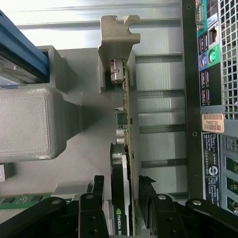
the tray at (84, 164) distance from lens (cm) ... 21.6
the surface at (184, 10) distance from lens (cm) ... 20.5
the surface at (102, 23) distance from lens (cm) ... 9.3
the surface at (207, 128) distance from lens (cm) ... 19.6
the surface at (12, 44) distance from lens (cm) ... 10.9
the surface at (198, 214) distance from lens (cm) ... 9.2
